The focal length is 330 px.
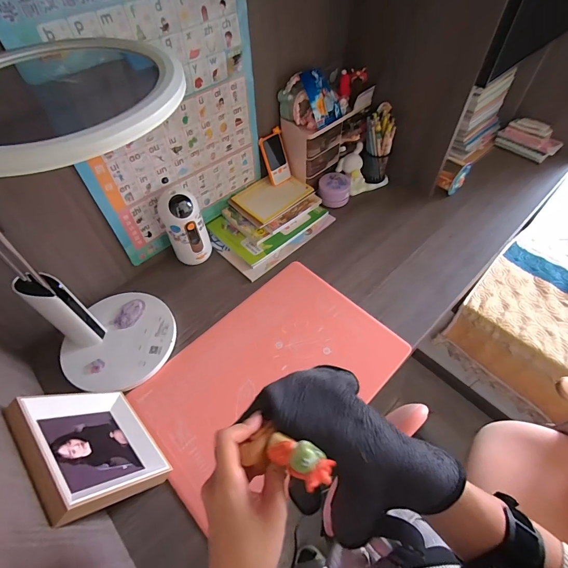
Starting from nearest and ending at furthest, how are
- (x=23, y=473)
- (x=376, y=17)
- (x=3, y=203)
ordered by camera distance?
(x=23, y=473)
(x=3, y=203)
(x=376, y=17)

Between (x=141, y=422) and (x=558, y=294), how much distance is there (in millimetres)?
1174

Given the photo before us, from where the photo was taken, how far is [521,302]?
99.9cm

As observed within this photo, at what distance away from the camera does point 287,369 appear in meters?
0.624

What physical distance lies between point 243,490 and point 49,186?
1.822ft

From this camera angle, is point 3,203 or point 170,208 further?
point 170,208

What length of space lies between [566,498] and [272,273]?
29.87 inches

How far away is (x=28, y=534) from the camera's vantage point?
1.085 feet

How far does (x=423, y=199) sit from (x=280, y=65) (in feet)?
1.537

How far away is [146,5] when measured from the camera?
0.481 m

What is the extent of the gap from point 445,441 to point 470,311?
0.478 meters

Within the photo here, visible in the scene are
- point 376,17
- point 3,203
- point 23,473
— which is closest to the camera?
point 23,473

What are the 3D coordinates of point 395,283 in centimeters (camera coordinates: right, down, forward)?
(24.3, -0.2, 72.3)

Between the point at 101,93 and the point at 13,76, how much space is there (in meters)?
0.105

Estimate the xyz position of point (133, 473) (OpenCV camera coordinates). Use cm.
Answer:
(-22.3, 28.1, 49.4)

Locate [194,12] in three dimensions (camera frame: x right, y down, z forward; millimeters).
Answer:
(-142, -433, 530)

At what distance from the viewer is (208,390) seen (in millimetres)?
610

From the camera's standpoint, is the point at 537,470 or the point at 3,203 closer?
the point at 3,203

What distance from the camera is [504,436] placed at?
2.431ft

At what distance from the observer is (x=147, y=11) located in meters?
0.486

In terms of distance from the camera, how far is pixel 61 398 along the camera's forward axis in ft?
1.654

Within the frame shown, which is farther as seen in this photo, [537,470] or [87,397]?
[537,470]

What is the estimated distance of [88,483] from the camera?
1.429 feet
